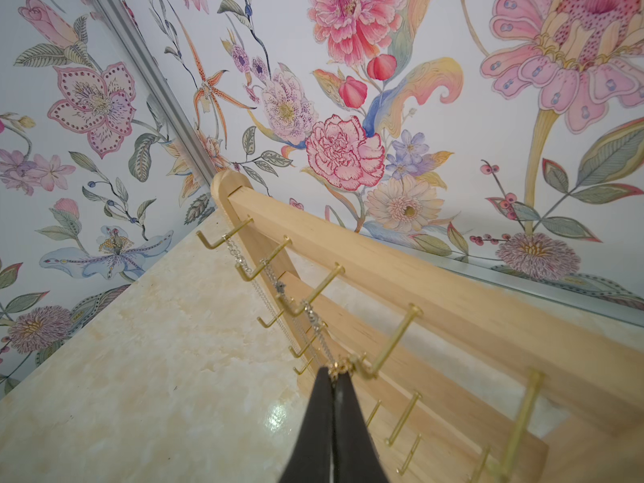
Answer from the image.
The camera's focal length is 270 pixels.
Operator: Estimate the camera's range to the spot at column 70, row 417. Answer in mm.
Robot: ~437 millimetres.
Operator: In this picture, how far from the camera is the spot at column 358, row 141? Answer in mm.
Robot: ~405 millimetres.
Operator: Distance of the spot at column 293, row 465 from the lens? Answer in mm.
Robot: ~63 millimetres.
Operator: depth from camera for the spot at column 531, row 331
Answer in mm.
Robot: ~84 millimetres.
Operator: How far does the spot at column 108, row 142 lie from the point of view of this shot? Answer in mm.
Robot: ~577 millimetres.
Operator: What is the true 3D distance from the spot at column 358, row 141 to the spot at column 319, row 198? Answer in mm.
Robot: ~170 millimetres.
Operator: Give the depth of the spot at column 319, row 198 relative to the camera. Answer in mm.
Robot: ~553 millimetres.
